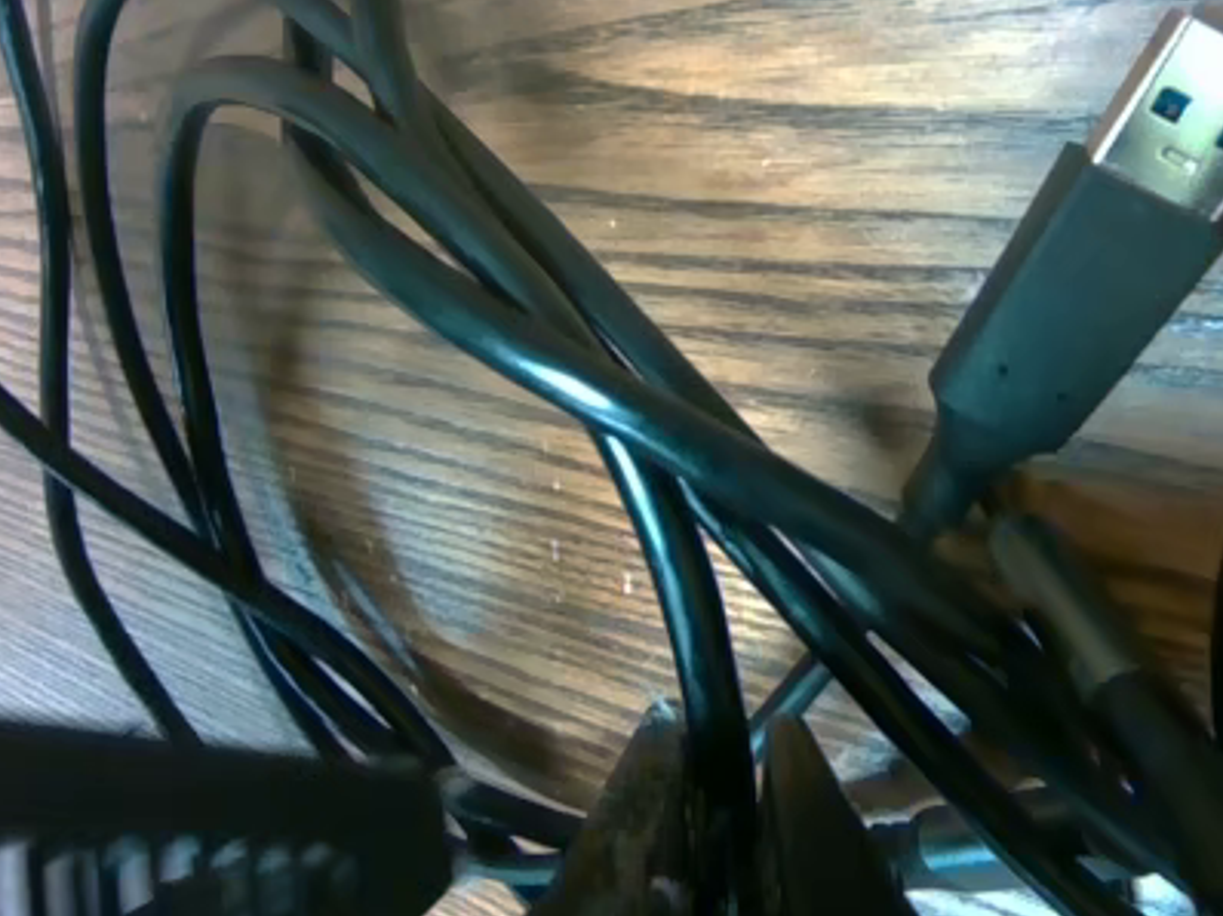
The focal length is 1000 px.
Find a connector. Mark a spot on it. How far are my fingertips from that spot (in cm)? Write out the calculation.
Where the fingertips would meet: pixel (751, 761), depth: about 9.5 cm
Connector: pixel (1126, 229), depth: about 8.6 cm
Ahead = object depth - fingertip depth = 8.6 - 9.5 = -0.9 cm
Right of the fingertips: about 3.2 cm
Down from the fingertips: about -4.9 cm
Distance = sqrt(ahead^2 + right^2 + down^2) = sqrt((-0.9)^2 + 3.2^2 + (-4.9)^2) = 5.9 cm
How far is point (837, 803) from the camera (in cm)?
7.4
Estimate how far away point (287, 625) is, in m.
0.166
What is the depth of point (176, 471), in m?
0.175
